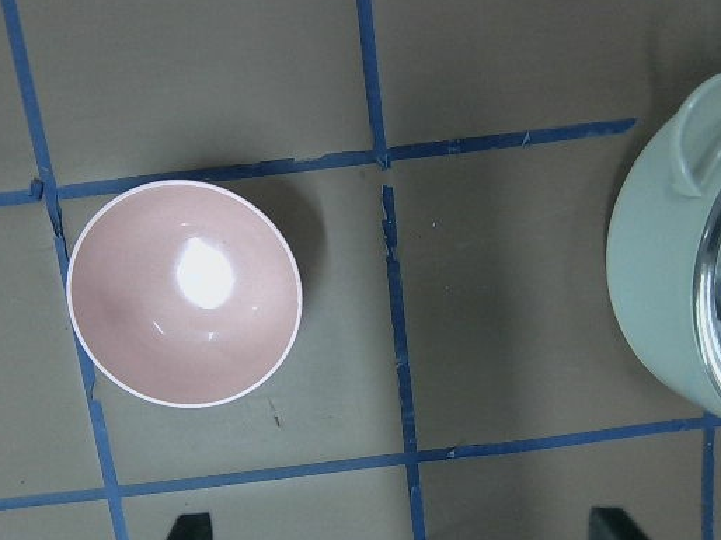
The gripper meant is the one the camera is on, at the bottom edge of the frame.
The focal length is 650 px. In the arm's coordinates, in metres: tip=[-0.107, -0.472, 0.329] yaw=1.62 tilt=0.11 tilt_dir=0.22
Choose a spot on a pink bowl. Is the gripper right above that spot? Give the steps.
Pink bowl: pixel (184, 282)
Going straight down, the gripper lands at: (353, 280)
Gap right in the image ~ -0.124 m
Gap up in the image ~ 0.001 m
Image right, in the arm's axes = (cos(yaw), sin(yaw)) = (cos(1.62), sin(1.62)) = (-0.049, 0.999)
Image up, in the arm's axes = (-sin(yaw), cos(yaw)) = (-0.999, -0.049)
Move = gap right * image right + gap up * image up = -0.124 * (-0.049, 0.999) + 0.001 * (-0.999, -0.049) = (0.005, -0.124) m
New position = tip + move = (-0.107, -0.472) + (0.005, -0.124) = (-0.102, -0.596) m
Distance to move = sqrt(0.005**2 + (-0.124)**2) = 0.124 m
Lined up (within 0.02 m)? 0.124 >= 0.02, so no
